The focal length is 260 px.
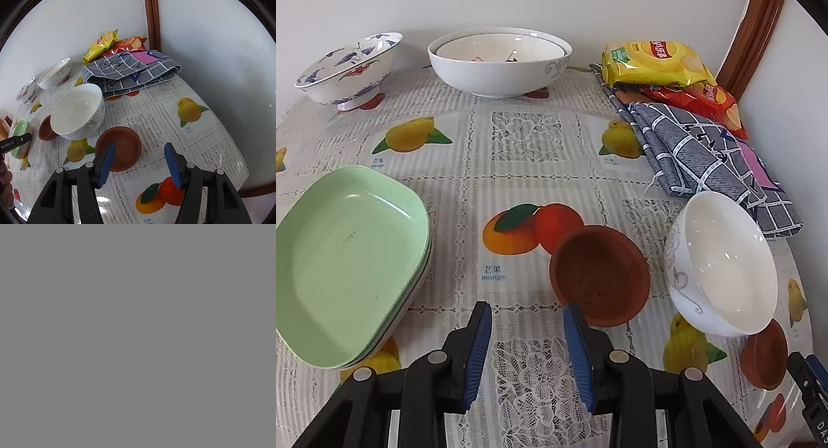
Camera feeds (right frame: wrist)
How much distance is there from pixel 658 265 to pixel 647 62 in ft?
1.03

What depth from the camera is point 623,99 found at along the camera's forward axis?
34.4 cm

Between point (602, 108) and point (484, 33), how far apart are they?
233 millimetres

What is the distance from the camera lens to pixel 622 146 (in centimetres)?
28.9

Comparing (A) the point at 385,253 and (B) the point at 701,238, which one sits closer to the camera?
(A) the point at 385,253

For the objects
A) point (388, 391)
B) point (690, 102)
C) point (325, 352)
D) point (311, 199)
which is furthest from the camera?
point (690, 102)

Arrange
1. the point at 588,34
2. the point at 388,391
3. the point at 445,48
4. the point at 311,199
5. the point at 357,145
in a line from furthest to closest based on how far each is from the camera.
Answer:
the point at 588,34, the point at 445,48, the point at 357,145, the point at 311,199, the point at 388,391

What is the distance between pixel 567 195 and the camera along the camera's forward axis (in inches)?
9.05

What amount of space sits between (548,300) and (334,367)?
0.15 m

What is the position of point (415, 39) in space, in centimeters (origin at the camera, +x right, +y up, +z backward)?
(-22.6, 33.6, -31.4)

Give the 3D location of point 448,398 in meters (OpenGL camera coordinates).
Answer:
(-0.029, -0.051, -0.057)

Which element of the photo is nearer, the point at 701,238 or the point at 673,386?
the point at 673,386

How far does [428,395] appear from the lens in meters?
0.05

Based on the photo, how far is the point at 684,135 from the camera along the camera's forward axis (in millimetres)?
236

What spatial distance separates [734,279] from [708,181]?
99 mm

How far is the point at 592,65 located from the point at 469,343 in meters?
0.49

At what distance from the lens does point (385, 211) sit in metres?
0.17

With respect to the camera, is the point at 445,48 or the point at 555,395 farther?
the point at 445,48

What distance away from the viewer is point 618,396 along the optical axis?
0.06m

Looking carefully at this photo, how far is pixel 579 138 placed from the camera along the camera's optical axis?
27.7cm

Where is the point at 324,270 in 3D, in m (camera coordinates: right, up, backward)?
(-0.175, -0.032, -0.136)

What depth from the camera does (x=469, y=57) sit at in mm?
325
